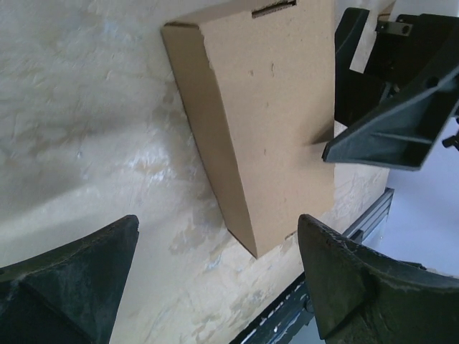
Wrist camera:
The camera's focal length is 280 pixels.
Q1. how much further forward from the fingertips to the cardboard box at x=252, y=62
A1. Approximately 0.07 metres.

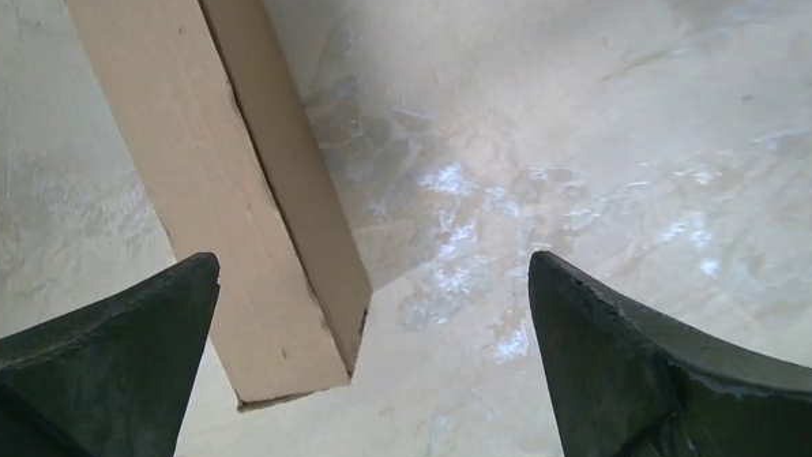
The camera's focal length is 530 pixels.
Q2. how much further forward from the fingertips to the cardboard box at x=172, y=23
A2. Approximately 0.08 metres.

